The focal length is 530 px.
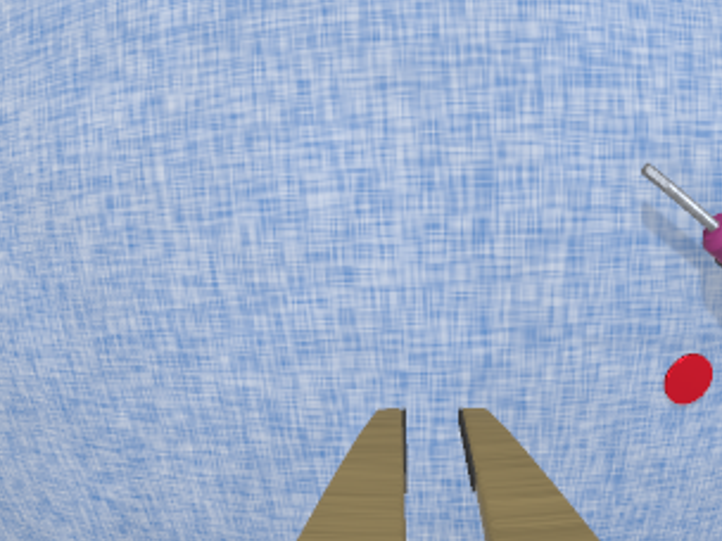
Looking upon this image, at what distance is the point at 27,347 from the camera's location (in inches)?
8.25

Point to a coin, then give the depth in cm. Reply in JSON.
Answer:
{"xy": [687, 378], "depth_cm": 17.4}

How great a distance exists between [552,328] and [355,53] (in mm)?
116

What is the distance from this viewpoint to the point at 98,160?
0.18 metres

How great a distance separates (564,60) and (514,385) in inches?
4.57

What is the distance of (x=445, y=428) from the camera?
19.3cm

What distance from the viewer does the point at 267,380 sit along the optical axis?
0.20 meters

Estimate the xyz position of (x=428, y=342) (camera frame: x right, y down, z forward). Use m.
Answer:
(0.024, 0.026, 0.185)

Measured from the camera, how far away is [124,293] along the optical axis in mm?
195

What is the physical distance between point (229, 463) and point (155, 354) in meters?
0.06

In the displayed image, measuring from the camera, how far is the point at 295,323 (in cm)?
18.9

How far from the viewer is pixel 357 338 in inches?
7.38

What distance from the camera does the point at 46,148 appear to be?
184mm

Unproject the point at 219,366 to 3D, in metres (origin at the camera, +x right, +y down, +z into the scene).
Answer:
(-0.055, 0.037, 0.198)
